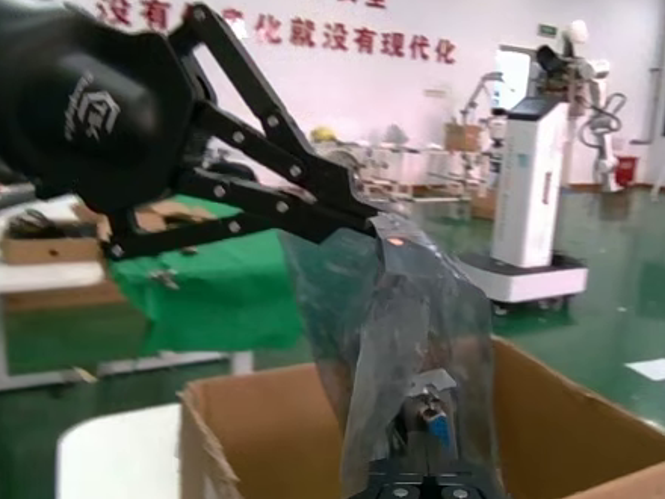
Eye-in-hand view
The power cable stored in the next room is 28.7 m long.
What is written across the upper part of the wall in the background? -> red Chinese characters
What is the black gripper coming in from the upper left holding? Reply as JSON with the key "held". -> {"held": "clear plastic bag"}
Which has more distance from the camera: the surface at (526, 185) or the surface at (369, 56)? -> the surface at (369, 56)
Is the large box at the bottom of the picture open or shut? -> open
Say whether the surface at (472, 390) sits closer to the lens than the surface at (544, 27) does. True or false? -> true
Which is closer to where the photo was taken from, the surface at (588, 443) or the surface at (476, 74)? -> the surface at (588, 443)
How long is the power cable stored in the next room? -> The power cable in the next room is 28.7 m long.
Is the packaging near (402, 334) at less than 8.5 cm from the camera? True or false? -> false
